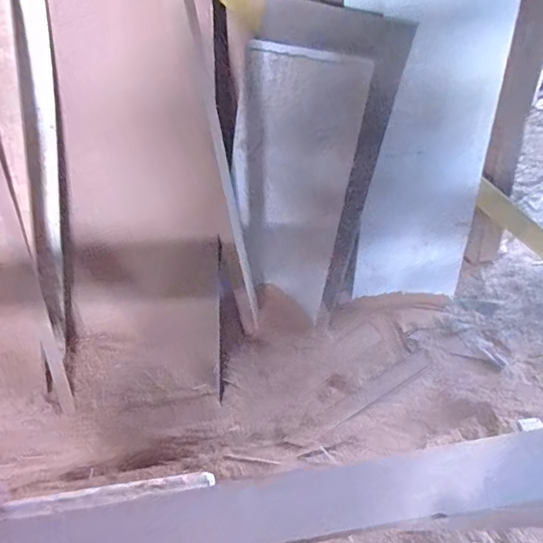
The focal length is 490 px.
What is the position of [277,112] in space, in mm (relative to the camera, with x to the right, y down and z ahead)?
(13, -371, 1149)

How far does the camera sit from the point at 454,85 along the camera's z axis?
1.13 m

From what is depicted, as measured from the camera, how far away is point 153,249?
1.20 meters

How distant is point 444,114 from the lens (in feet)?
3.85

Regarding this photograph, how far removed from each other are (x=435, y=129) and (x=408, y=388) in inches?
26.18

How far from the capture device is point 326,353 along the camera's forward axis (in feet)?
4.37

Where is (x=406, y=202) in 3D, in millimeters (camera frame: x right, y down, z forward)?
(360, -182, 1306)

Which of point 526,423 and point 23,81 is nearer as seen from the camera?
point 23,81

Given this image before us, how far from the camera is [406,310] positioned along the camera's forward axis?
1.41m

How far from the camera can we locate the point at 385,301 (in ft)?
4.66

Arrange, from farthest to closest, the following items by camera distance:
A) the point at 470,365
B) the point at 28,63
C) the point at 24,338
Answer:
1. the point at 470,365
2. the point at 24,338
3. the point at 28,63

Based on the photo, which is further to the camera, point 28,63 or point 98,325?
point 98,325

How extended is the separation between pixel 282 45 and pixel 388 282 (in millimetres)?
689

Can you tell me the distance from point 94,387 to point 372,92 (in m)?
0.94

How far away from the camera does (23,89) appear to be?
107.4 cm

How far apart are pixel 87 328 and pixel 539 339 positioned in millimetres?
1212

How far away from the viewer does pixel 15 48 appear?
104.5cm

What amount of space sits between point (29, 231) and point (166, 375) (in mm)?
473

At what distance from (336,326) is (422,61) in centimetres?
69.8

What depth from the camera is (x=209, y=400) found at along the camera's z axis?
122.7cm

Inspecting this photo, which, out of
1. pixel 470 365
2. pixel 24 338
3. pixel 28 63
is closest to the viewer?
pixel 28 63

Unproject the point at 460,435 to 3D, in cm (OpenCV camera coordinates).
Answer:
(46.1, 40.2, 119.6)
